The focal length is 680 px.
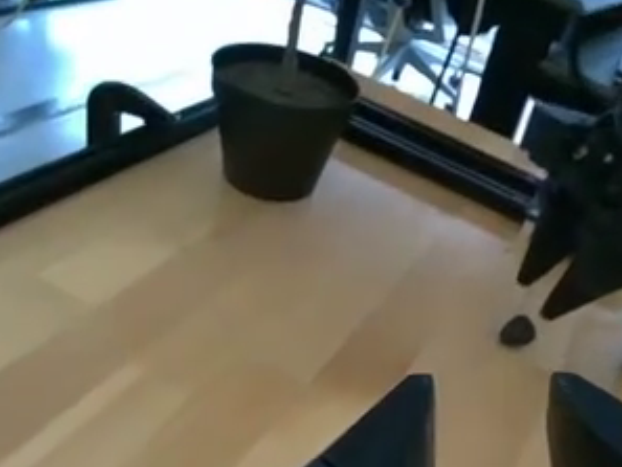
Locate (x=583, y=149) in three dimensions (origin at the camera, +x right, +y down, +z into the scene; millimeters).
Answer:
(169, -53, 405)

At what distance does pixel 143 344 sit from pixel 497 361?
0.807 ft

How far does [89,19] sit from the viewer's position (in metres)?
3.125

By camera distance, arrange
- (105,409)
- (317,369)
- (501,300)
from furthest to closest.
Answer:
(501,300) > (317,369) > (105,409)

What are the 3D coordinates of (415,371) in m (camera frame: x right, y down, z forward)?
(0.073, 0.096, 0.461)

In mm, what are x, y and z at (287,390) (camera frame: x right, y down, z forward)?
(-13, 99, 428)

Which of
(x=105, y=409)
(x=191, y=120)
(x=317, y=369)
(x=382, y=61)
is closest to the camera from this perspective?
(x=105, y=409)

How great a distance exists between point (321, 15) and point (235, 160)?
307.5 cm

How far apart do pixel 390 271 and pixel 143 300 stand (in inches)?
7.61

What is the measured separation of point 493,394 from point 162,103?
39.2 centimetres

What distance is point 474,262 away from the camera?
58.6 cm

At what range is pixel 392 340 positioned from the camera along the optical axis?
48.5 centimetres

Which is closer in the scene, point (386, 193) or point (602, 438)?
point (602, 438)

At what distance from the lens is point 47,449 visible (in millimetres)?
367

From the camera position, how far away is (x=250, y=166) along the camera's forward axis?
584 millimetres

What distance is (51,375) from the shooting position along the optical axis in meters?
0.409

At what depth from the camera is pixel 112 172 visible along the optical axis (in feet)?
1.935

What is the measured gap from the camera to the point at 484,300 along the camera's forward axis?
54.4 centimetres

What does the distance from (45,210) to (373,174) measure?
0.972ft

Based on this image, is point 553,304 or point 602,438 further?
point 553,304

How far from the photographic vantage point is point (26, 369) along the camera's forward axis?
40.8 cm

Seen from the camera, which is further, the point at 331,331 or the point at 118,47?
the point at 118,47

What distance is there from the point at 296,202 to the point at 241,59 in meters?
0.127
